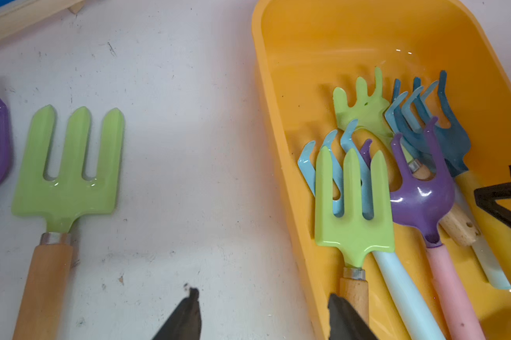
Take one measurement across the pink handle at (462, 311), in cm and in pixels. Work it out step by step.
Physical span ≈ 2.3 cm
Opposite edges: (445, 318), (472, 308)
Span in pixels = sqrt((472 - 445)^2 + (318 - 308)^2) = 29 px
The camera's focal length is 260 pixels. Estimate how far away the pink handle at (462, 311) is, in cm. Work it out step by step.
Distance from the camera = focal length * physical span / span in pixels = 260 * 2.3 / 29 = 20.6 cm
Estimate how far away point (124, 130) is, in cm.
23.2
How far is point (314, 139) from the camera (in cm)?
26.7
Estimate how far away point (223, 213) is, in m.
0.229
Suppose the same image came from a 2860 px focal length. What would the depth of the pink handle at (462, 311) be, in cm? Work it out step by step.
Distance from the camera = focal length * physical span / span in pixels = 2860 * 2.3 / 29 = 226.8 cm
